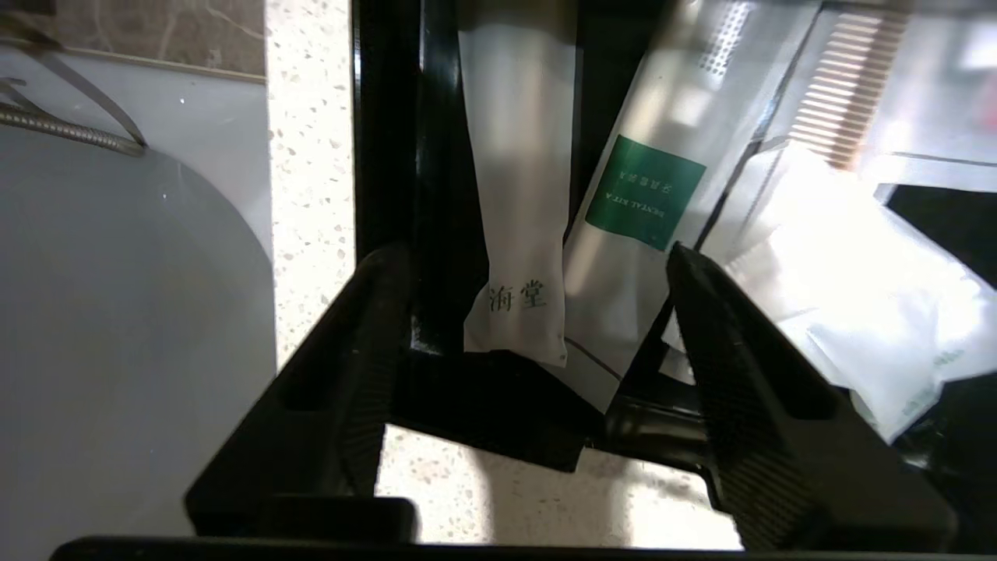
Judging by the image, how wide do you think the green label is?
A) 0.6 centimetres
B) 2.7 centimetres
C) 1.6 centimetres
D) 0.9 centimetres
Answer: B
